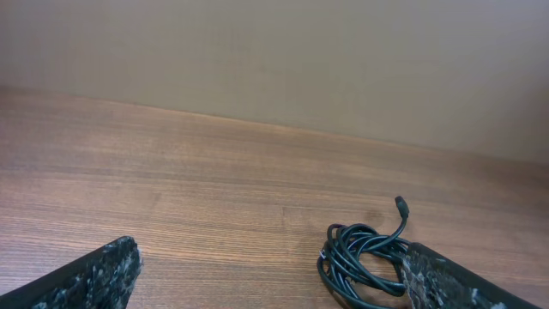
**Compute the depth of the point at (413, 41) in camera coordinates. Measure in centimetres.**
57.1 cm

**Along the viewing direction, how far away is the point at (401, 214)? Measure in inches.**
15.3 in

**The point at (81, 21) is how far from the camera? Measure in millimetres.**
508 mm

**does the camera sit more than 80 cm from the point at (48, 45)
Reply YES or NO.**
NO

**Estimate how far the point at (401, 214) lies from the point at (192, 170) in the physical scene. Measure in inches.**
12.2 in

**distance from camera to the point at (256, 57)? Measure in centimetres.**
56.4 cm

